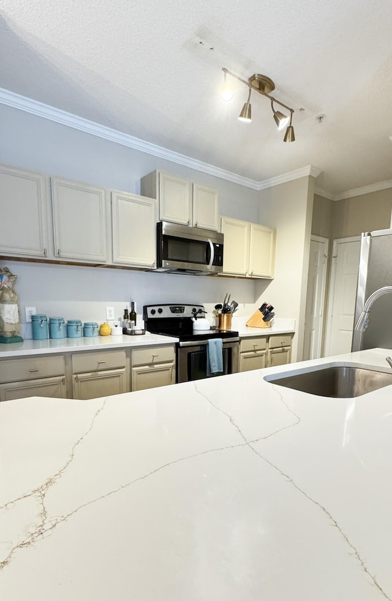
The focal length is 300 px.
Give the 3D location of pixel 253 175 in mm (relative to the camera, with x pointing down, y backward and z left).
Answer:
(-1516, -3609, -702)

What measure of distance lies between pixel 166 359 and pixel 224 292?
58.4 inches

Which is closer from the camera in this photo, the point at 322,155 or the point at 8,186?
the point at 8,186

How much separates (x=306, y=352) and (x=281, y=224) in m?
1.79

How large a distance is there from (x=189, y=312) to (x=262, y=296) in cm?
114

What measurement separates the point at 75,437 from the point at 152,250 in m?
2.15

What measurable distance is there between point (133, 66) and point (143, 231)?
116 cm

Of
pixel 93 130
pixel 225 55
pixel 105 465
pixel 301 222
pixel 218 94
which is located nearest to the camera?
pixel 105 465

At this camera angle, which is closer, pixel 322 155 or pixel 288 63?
pixel 288 63

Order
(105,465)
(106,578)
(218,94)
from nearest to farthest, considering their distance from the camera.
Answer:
(106,578), (105,465), (218,94)

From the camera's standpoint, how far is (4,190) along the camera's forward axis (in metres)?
2.00

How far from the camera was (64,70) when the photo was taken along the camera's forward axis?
190cm

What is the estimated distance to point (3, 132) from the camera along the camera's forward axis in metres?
2.22

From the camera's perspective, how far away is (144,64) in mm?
1839

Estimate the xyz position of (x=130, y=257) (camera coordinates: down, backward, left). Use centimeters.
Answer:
(-37, -258, 57)

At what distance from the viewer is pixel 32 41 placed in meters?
1.70

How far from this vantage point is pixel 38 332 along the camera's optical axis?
2279 mm

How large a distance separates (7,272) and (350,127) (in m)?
2.99

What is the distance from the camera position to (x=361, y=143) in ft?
9.07

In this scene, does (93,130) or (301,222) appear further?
(301,222)

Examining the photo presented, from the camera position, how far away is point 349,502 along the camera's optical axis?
0.50 meters

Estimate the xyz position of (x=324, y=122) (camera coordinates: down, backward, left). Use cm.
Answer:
(-145, -242, -105)

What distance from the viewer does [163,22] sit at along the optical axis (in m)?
1.56
